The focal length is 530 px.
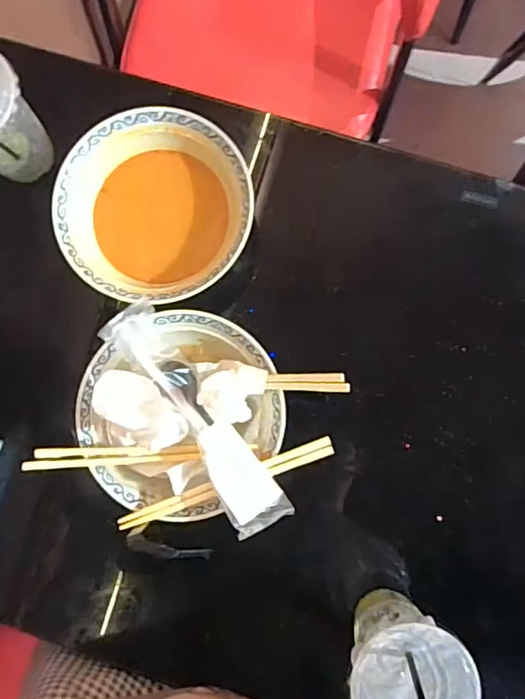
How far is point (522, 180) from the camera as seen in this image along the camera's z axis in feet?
3.044

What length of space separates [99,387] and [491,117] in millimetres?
1323

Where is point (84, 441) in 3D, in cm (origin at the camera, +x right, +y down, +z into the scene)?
(-16.1, 8.4, 48.0)

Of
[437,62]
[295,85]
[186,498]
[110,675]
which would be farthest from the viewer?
[437,62]

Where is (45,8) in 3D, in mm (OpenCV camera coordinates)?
(-311, -489, 759)

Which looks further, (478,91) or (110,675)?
(478,91)

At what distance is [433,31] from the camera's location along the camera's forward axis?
4.704 feet

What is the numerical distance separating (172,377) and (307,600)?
324 millimetres

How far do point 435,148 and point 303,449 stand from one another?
1299mm

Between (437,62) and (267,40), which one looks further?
(437,62)

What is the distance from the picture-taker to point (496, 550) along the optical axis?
544mm

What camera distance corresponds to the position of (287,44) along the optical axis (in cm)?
92.8

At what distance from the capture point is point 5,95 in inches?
18.29

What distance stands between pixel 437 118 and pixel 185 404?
134.4 centimetres

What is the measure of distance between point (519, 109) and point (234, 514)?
1.294 metres

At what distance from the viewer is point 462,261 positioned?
569 mm

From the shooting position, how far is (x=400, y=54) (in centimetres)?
81.6

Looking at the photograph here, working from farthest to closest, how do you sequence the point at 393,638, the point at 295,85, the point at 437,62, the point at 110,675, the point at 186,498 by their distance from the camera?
the point at 437,62
the point at 295,85
the point at 110,675
the point at 186,498
the point at 393,638

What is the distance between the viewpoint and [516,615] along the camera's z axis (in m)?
0.533

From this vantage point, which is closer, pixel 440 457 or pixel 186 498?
pixel 186 498

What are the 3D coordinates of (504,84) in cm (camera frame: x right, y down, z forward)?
(59.5, -65.4, 130.2)

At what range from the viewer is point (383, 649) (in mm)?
408

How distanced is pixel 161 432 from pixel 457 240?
37.2 cm
